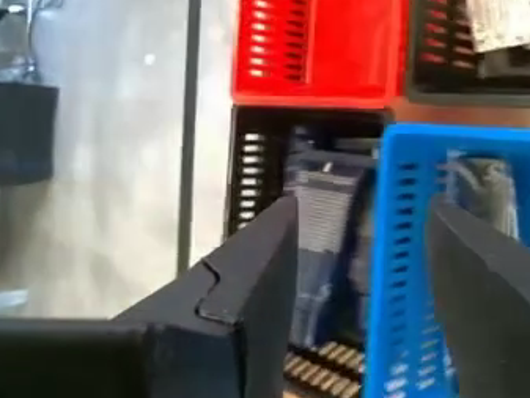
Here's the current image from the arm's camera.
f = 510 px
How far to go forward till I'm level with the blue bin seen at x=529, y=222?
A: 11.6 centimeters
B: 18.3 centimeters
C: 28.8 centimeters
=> A
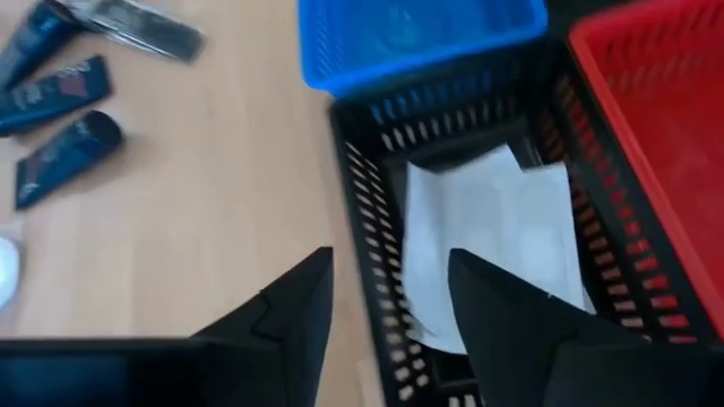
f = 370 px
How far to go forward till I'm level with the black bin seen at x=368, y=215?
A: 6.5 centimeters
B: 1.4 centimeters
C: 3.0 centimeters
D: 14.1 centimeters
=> A
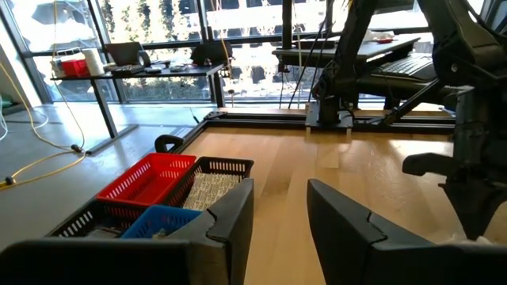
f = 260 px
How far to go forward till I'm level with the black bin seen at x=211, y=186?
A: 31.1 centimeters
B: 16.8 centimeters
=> A
